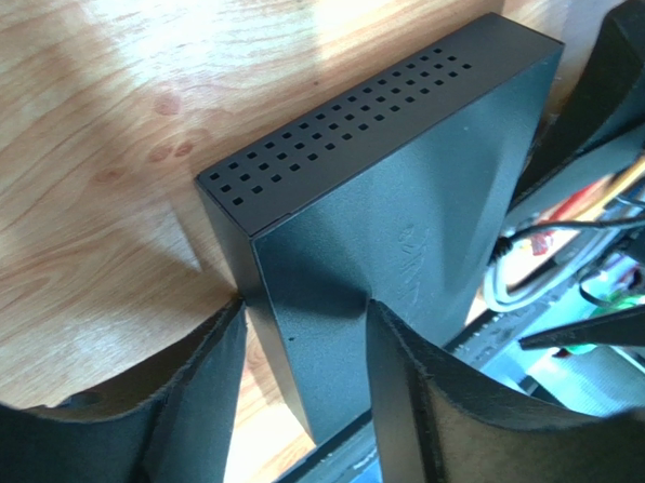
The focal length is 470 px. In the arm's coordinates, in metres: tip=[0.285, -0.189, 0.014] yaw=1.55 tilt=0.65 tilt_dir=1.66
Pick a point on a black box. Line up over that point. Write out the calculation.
Black box: pixel (357, 202)
Going straight down, the gripper lands at: (302, 310)
Error right in the picture ≈ 0.007 m
Error up in the picture ≈ 0.049 m
Picture right, in the arm's axes = (cos(yaw), sin(yaw)) = (cos(1.55), sin(1.55)) = (0.021, 1.000)
Picture up, in the arm's axes = (-sin(yaw), cos(yaw)) = (-1.000, 0.021)
Move = error right · picture right + error up · picture up = 0.007 · (0.021, 1.000) + 0.049 · (-1.000, 0.021) = (-0.049, 0.008) m
Target = tip + move = (0.285, -0.189) + (-0.049, 0.008) = (0.236, -0.181) m
Distance to move = √((-0.049)² + 0.008²) = 0.050 m
Lined up before the move (within 0.02 m)? 0.050 ≥ 0.02, so no
